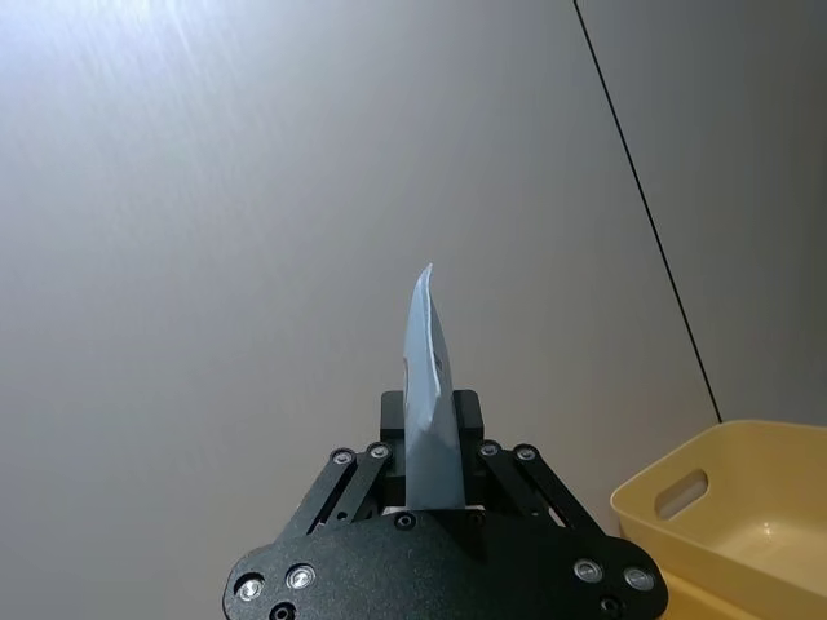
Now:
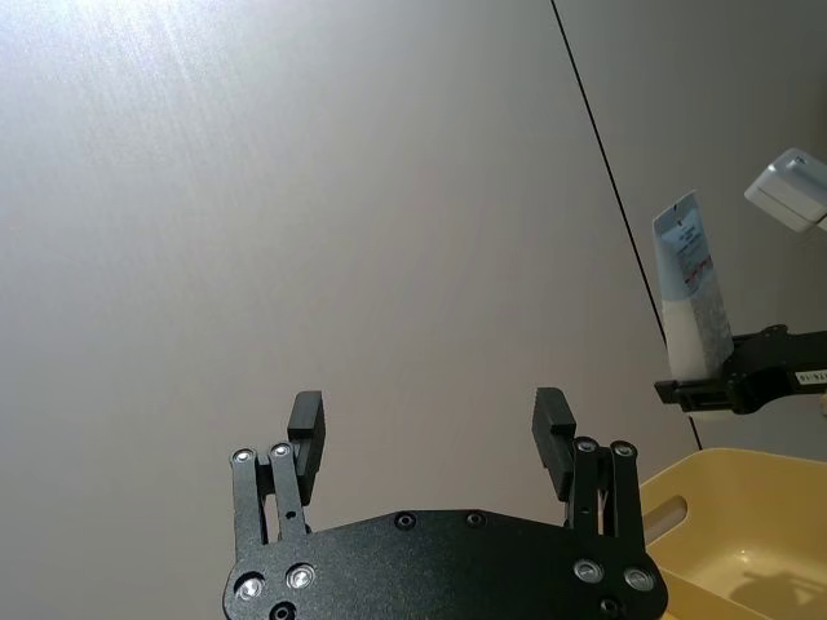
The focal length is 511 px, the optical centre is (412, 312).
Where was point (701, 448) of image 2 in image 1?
[720, 421]
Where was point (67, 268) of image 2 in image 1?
[72, 252]
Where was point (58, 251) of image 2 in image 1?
[62, 235]
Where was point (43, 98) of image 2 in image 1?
[40, 79]
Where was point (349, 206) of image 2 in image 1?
[356, 182]
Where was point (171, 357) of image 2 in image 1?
[181, 340]
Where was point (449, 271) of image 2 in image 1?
[459, 247]
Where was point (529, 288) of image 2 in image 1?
[541, 262]
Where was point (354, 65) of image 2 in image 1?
[356, 38]
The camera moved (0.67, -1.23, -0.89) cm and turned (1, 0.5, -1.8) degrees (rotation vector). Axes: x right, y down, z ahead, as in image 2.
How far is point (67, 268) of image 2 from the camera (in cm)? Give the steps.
Same point in image 1: (72, 252)
Lens distortion: small
Corrected for the turn = (72, 252) rotated by (-1, -0.5, 1.8) degrees = (68, 250)
Disparity in y = 250 - 268 = -18 px
Pixels from centre = 250 - 312 = -62 px
Depth = (focal length · move down - pixels from centre · move ahead) / disparity = (511 · (-1.23) - (-62) · (-0.89)) / (-18) = (-628.53 - 55.18) / (-18) = -683.71 / (-18) = 38.0 cm
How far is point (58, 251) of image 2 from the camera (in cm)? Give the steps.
Same point in image 1: (62, 235)
Lens distortion: small
Corrected for the turn = (62, 235) rotated by (-1, -0.5, 1.8) degrees = (59, 233)
Disparity in y = 233 - 251 = -18 px
Pixels from centre = 233 - 312 = -79 px
Depth = (focal length · move down - pixels from centre · move ahead) / disparity = (511 · (-1.23) - (-79) · (-0.89)) / (-18) = (-628.53 - 70.31) / (-18) = -698.84 / (-18) = 38.8 cm
